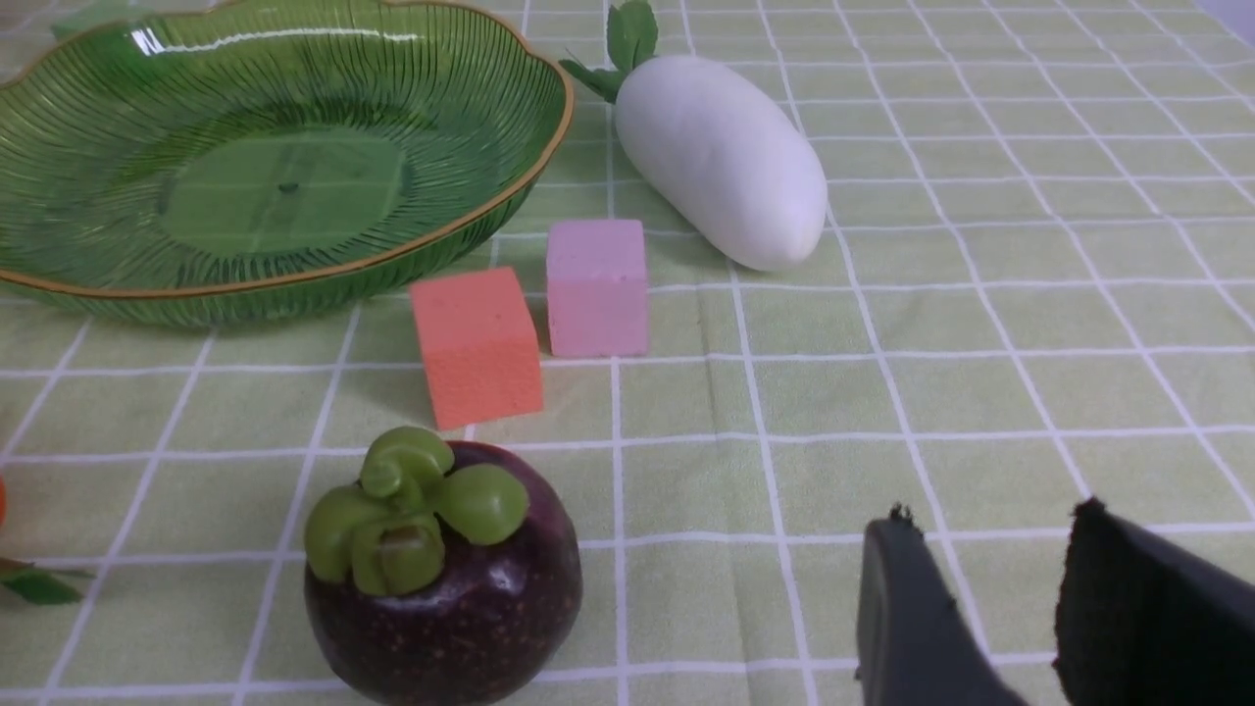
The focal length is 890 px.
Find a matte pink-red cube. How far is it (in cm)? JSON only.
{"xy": [594, 258], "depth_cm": 29.9}
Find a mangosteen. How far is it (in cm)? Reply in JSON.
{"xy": [442, 552], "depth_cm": 19.2}
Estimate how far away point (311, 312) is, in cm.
33.1
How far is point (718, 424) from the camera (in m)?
0.293
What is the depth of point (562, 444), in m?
0.286
